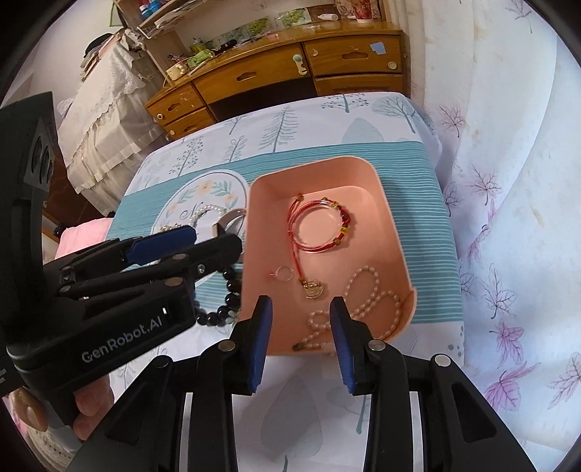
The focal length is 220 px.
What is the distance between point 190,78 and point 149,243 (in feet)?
3.16

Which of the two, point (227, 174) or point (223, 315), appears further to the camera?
point (227, 174)

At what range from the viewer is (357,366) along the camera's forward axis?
2.78 inches

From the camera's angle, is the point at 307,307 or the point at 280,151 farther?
the point at 280,151

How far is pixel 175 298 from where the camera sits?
66 millimetres

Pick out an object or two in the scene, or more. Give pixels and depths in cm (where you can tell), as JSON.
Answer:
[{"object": "pink tray", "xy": [396, 239], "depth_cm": 15.9}, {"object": "red cord bracelet", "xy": [320, 227]}, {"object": "gold pendant", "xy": [314, 290], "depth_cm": 20.1}, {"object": "thin ring", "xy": [284, 273]}, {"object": "pearl strand", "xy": [367, 294]}]

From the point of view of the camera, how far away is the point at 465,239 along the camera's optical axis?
1.393ft

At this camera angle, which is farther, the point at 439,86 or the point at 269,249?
the point at 439,86

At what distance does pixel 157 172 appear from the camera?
1.376 ft

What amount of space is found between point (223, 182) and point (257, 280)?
0.643 feet

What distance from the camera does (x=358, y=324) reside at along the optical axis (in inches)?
3.74

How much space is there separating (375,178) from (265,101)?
833 mm

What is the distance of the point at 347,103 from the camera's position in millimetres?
326

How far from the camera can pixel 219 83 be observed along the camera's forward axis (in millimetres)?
688

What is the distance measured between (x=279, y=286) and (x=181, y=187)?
0.928 feet

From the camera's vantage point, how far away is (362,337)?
85mm

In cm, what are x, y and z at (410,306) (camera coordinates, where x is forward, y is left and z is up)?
(13.7, -7.6, -3.9)

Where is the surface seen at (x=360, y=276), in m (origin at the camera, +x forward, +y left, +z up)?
(0.196, -0.055, -0.025)
